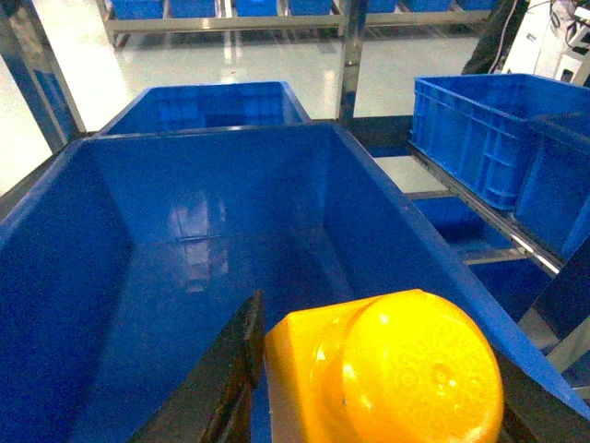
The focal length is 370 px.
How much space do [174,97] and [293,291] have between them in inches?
25.29

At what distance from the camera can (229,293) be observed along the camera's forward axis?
0.491 meters

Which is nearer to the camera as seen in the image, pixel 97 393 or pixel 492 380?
pixel 492 380

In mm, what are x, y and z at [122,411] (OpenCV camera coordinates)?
(-175, 177, 361)

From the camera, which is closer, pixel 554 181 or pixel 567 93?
pixel 554 181

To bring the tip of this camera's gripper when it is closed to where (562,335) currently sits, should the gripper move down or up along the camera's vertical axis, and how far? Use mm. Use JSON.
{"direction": "down", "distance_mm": 71}

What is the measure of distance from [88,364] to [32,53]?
698 mm

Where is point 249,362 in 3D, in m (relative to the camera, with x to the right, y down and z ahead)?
(-0.011, 0.028, 0.078)

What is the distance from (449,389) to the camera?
6.6 centimetres

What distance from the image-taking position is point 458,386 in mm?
66

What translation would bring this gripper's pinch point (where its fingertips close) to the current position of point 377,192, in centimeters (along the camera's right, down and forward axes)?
(6.7, -6.0, 27.6)

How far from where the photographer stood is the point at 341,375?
0.207 feet

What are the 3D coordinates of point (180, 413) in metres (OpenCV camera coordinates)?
(-0.021, 0.031, 0.063)

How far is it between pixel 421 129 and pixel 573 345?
0.711 meters

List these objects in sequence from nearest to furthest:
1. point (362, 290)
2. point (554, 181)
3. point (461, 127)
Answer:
point (362, 290) → point (554, 181) → point (461, 127)

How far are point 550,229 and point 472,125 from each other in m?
0.253

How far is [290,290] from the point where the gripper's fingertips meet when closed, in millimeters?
400

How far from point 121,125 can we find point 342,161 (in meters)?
0.405

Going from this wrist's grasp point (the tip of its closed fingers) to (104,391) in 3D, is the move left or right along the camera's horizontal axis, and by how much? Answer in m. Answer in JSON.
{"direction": "left", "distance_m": 0.209}

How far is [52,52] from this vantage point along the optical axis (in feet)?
2.504

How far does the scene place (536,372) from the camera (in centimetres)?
19.5

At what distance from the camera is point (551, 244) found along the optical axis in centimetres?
57.3

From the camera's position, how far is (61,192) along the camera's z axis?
0.402 m

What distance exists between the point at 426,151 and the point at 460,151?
163 millimetres

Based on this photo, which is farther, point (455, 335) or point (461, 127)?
point (461, 127)

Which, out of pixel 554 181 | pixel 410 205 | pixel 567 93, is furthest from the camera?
pixel 567 93

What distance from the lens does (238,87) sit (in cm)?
89.9
